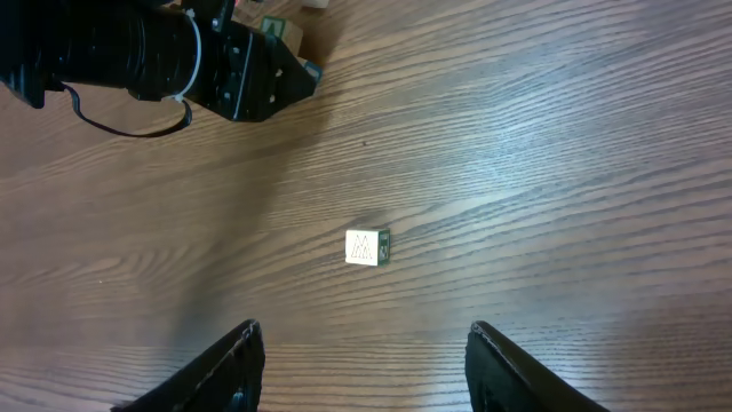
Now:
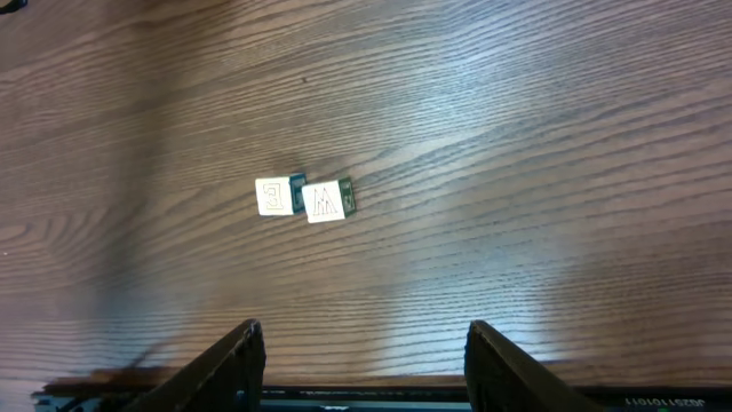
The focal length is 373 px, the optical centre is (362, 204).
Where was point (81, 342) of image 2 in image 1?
[149, 368]
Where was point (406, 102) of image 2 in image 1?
[452, 164]
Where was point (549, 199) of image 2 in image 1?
[588, 255]
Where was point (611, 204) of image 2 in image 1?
[650, 262]
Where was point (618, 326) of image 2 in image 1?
[668, 389]
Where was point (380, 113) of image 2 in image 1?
[429, 173]
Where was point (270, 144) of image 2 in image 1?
[332, 197]
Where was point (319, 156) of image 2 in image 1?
[374, 208]
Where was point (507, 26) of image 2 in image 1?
[542, 102]
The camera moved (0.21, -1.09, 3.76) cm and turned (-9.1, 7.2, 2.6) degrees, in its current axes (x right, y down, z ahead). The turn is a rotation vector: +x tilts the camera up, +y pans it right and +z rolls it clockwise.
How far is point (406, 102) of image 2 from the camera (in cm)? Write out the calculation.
Match in image 1: (452, 164)
Lens distortion: small
With the camera's turn undone = (452, 164) rotated by (9.1, -7.2, -2.6) degrees = (402, 101)
Shift in x = 402 - 406 = -4 px, too small to triangulate
Estimated depth: about 28.0 cm
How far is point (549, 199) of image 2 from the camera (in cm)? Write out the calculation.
Match in image 1: (588, 255)
Lens distortion: small
With the camera's turn undone = (588, 255) rotated by (9.1, -7.2, -2.6) degrees = (528, 186)
Shift in x = 528 - 549 = -21 px
Pixels from centre = 528 - 362 = 166 px
Depth = (focal length * move right - pixels from centre * move ahead) / shift = (373 * 0.21 - 166 * 3.76) / (-21) = (78.33 - 624.16) / (-21) = -545.83 / (-21) = 26.0 cm
